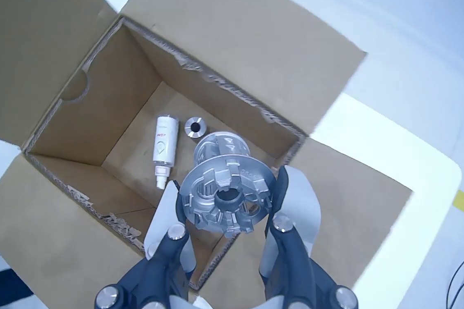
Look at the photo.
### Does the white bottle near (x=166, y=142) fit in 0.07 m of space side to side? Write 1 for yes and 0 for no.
1

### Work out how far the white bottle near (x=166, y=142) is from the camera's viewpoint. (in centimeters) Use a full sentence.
Seen from the camera, the white bottle near (x=166, y=142) lies at a depth of 37.0 cm.

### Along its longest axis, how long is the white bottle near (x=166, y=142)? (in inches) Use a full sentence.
The physical length of the white bottle near (x=166, y=142) comes to roughly 5.4 in.

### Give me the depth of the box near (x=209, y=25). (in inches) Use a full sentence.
Looking through the camera, the box near (x=209, y=25) is about 10.4 in away.

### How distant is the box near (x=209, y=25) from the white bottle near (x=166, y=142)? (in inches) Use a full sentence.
The vector from the white bottle near (x=166, y=142) to the box near (x=209, y=25) has a length of 7.9 in.

